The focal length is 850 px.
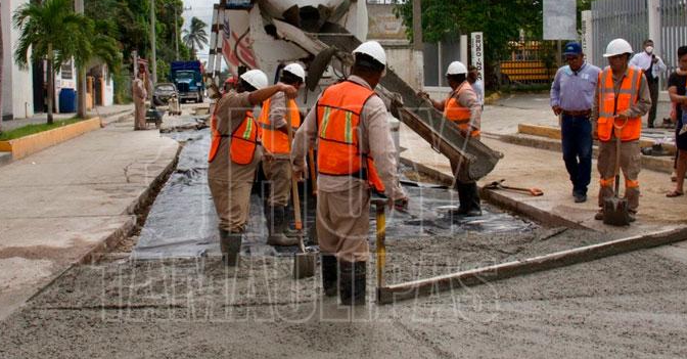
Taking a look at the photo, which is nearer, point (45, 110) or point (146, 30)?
point (45, 110)

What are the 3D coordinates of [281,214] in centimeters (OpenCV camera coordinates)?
(-59, 33, 806)

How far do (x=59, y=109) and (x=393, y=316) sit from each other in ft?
103

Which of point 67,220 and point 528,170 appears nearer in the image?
point 67,220

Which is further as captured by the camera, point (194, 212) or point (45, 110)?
point (45, 110)

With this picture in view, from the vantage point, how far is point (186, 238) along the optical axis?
26.8 feet

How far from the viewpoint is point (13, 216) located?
8973 millimetres

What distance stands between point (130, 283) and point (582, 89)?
17.6 ft

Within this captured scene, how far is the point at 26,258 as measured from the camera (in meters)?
6.85

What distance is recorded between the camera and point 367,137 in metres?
5.06

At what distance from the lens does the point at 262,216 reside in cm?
936

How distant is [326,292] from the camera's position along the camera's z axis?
5.37 m

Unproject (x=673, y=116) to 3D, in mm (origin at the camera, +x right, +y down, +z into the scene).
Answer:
(4104, -791, 10657)

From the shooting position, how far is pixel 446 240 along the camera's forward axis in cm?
771

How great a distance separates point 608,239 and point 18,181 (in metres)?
8.58

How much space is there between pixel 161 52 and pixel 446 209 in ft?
230

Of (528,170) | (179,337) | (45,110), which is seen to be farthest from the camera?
(45,110)

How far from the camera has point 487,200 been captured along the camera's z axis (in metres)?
10.5

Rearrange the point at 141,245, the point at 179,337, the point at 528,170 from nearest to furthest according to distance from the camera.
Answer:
the point at 179,337
the point at 141,245
the point at 528,170

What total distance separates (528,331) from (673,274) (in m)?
1.91

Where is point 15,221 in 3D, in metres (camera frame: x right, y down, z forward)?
(-3.37, 0.43, 8.64)

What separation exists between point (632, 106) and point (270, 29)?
4451 millimetres

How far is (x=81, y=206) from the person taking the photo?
9766 millimetres
